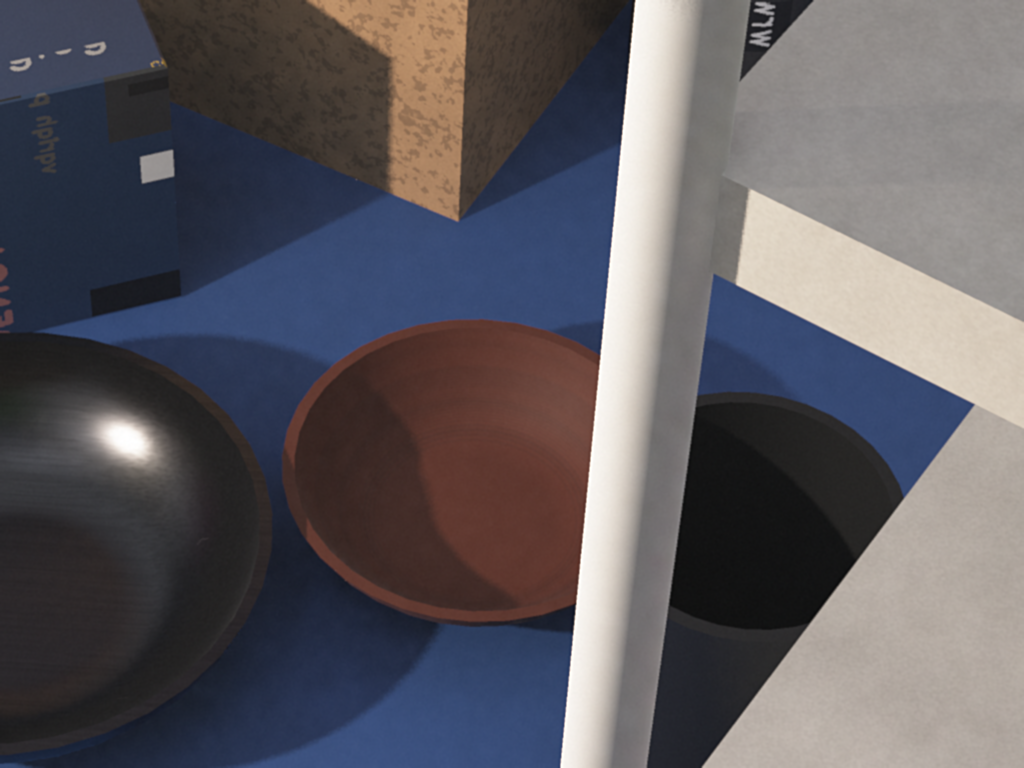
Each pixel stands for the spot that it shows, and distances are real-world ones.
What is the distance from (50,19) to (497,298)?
0.466 feet

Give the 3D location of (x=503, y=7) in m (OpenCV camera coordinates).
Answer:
(-0.002, -0.098, 0.795)

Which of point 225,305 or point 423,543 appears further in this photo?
point 225,305

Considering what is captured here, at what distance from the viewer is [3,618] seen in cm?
73.0

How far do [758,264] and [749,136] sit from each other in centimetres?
1.5

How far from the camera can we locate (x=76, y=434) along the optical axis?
0.76m

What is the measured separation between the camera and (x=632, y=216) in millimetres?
349

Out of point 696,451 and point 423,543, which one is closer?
point 696,451

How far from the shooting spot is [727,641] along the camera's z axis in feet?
2.03

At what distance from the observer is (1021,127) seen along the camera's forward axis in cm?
35.3

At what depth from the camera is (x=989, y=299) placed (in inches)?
13.17

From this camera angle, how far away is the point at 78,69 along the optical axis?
0.74 m

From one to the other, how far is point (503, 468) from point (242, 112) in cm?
14.2

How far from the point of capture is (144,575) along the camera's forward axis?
0.74 meters

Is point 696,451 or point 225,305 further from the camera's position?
point 225,305

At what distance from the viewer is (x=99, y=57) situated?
0.74 metres

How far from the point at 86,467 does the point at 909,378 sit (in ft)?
0.71

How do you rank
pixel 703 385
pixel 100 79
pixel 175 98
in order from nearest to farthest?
pixel 100 79 → pixel 703 385 → pixel 175 98

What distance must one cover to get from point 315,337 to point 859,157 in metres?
0.46

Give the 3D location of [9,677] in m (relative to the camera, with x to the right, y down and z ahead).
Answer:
(-0.119, 0.069, 0.719)

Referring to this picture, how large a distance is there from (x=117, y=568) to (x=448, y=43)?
160 mm

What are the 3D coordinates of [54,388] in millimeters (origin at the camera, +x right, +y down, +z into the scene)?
(-114, 1, 758)

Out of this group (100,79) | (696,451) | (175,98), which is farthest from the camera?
(175,98)
